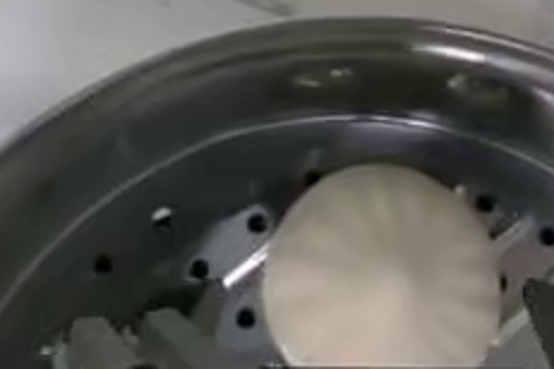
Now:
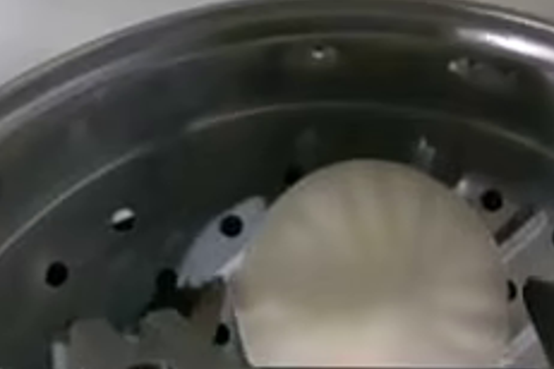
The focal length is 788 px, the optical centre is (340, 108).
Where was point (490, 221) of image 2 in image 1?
[485, 221]
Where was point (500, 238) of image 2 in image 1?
[493, 236]
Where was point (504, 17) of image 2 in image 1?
[497, 42]
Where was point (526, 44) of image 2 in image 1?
[516, 65]
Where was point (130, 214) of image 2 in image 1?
[168, 213]
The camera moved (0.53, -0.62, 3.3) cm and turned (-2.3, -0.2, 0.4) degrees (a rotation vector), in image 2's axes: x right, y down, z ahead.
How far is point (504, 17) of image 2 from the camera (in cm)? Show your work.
Same point in image 1: (497, 42)
Lens distortion: small
Without the rotation = (497, 42) rotated by (2.3, 0.2, -0.4) degrees = (500, 9)
Parallax in y = 9 - 17 = -8 px, too small to triangulate
Depth by eye ≈ 18.6 cm
